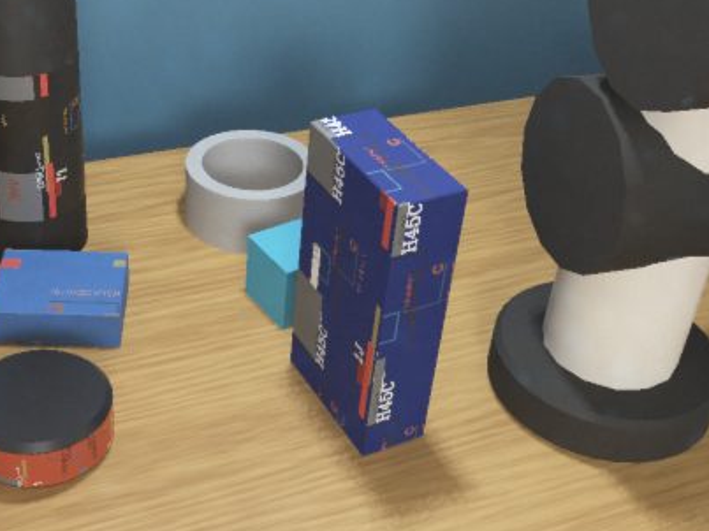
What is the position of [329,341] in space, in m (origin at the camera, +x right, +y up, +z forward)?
(-0.015, -0.045, 0.658)

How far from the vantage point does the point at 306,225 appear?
649mm

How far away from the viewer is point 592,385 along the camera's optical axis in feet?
2.215

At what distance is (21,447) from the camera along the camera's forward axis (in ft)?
1.933

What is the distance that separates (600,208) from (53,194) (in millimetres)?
367

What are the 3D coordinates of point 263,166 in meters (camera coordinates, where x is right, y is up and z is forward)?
(-0.072, 0.078, 0.865)

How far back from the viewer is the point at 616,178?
56.9cm

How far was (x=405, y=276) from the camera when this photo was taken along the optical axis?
584mm

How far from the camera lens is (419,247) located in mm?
576

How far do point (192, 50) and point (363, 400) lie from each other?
489 mm

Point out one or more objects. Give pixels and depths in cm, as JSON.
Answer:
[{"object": "bottle", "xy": [20, 62], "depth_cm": 67.6}, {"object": "box", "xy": [373, 276], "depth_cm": 59.1}]

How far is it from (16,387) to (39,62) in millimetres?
206

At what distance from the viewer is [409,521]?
2.036 ft

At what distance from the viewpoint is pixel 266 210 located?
31.00 inches
